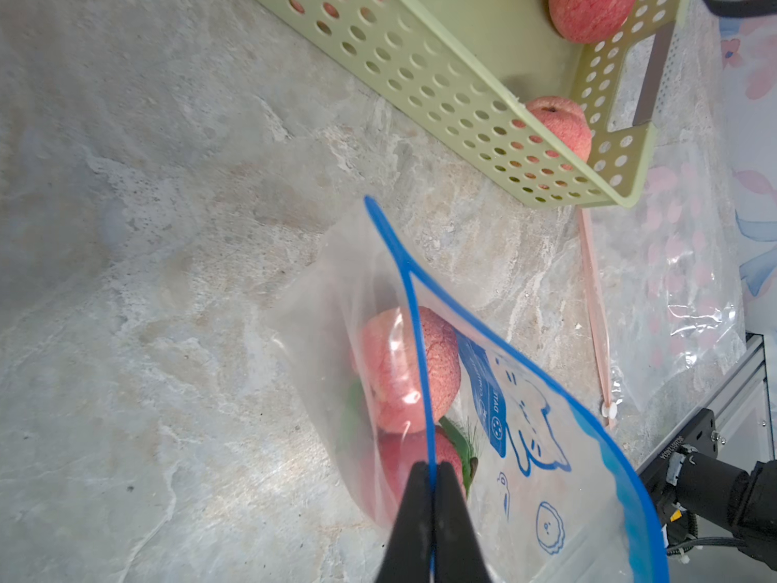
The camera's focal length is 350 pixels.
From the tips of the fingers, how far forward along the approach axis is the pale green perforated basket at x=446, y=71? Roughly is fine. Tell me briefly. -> About 0.14 meters along the axis.
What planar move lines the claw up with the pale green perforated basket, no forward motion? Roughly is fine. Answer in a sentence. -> You'd go 0.01 meters to the right and 0.10 meters up.
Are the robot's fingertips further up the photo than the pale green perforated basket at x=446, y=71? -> No.
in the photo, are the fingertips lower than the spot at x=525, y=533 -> No.
